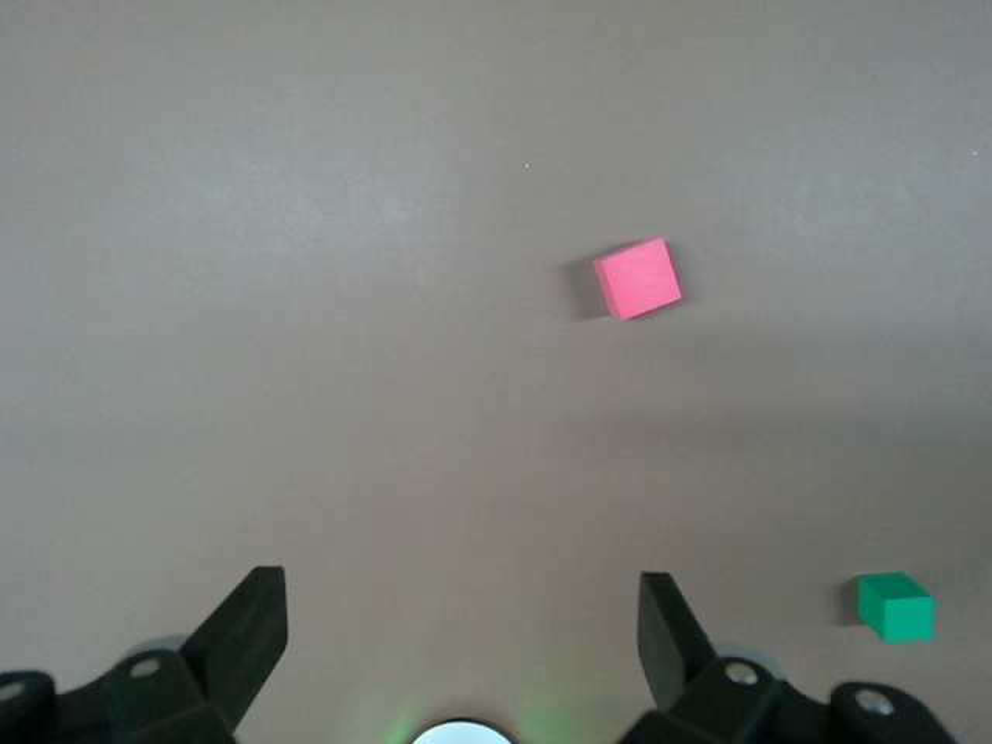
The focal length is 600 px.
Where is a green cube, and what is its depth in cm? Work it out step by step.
Pixel: (896, 605)
Edges: (894, 572), (894, 642)
Size in the image = 642 - 572 = 70 px
Real size ≈ 7.3 cm
Distance = focal length · real size / size in the image = 600 · 7.3 / 70 = 62.6 cm
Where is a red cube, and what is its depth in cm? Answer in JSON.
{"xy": [637, 279], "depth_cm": 55.2}
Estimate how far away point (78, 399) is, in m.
0.649
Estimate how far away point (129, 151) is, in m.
0.599
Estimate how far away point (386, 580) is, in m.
0.680
